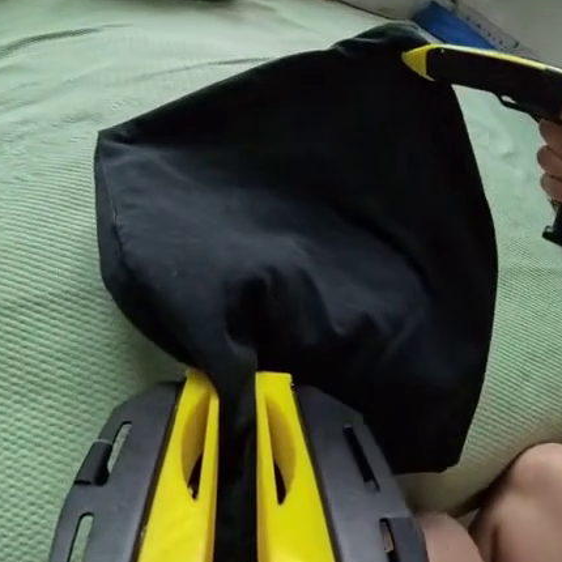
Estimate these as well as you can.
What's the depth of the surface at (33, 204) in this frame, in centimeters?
approximately 34.0 cm
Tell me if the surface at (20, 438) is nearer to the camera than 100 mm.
nope
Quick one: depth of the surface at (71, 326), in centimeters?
approximately 28.2 cm
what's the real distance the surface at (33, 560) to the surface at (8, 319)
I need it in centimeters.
approximately 20.4 cm
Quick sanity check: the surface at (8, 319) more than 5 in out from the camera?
yep
